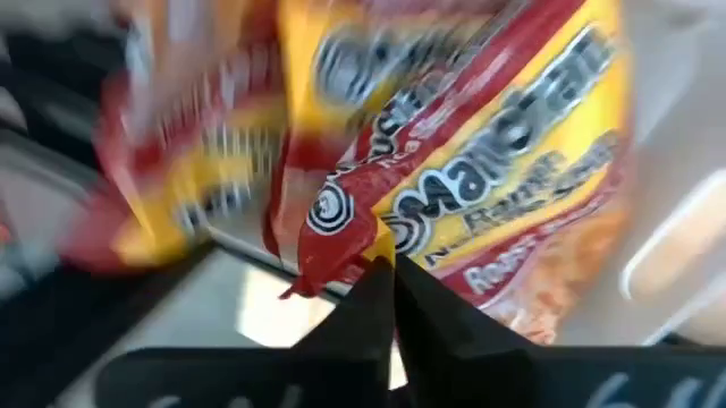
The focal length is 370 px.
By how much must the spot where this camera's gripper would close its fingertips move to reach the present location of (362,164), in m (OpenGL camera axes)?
(-0.010, 0.030, 0.007)

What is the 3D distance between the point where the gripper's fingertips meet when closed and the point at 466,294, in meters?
0.03

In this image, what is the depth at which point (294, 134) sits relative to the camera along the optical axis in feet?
0.36

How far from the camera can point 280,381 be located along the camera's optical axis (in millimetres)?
35

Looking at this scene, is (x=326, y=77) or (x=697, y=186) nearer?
(x=326, y=77)

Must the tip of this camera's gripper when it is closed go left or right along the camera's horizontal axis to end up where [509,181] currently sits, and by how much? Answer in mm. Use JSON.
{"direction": "right", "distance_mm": 32}

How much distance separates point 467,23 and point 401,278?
0.240 ft

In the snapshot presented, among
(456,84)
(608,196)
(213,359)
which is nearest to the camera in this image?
(213,359)

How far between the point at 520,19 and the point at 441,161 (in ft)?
0.13

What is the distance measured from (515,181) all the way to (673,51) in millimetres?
102

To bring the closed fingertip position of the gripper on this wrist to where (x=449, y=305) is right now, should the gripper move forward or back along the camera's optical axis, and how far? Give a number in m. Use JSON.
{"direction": "back", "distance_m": 0.037}

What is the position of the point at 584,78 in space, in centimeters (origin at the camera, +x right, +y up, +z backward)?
(6.0, 3.4, -9.7)

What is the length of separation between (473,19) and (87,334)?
0.550 feet

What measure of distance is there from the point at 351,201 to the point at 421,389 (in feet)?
0.16

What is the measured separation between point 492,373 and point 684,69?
0.555 ft

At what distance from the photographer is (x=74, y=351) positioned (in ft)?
0.42

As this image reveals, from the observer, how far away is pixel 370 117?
0.11 metres

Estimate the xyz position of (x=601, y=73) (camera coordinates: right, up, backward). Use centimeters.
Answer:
(6.5, 3.6, -9.7)

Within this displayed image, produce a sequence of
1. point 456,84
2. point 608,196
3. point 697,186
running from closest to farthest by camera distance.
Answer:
point 456,84 → point 608,196 → point 697,186

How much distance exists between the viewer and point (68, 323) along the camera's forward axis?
13.1 centimetres

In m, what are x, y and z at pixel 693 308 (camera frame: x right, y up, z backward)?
(0.176, -0.054, -0.191)

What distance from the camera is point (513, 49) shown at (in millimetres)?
92

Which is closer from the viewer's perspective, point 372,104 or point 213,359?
point 213,359

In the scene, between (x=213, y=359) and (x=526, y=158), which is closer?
(x=213, y=359)

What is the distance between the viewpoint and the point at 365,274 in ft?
0.29

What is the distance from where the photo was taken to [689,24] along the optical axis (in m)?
0.14

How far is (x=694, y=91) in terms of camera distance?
5.86 inches
